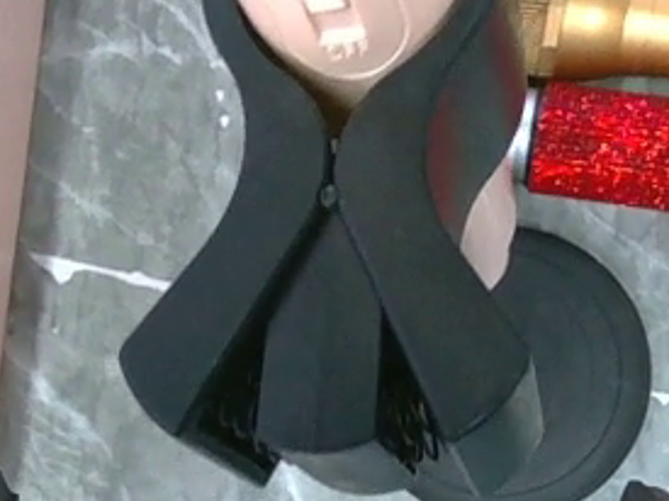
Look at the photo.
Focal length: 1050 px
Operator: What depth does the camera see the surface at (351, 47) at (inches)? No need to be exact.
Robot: around 6 inches
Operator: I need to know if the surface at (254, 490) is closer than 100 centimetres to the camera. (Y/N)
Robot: Y
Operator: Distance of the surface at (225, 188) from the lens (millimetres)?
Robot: around 429 millimetres
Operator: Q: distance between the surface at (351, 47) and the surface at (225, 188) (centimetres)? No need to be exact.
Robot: around 29 centimetres
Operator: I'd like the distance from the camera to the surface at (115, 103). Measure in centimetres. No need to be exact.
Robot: around 45 centimetres
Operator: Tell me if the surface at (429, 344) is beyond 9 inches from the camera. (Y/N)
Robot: N
